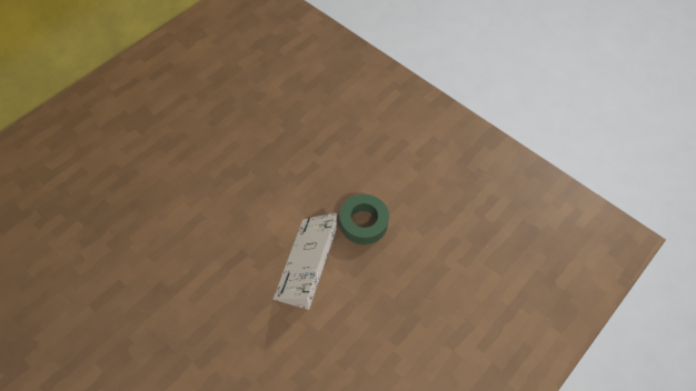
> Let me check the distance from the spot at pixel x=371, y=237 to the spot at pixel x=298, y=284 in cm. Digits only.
10.1
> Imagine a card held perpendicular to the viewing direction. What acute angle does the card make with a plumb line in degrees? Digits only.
59
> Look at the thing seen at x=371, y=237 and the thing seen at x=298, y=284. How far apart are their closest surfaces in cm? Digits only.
0.5
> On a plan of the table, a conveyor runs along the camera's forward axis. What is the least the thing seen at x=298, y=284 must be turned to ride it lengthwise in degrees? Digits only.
14
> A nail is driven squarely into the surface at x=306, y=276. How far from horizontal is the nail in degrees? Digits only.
47
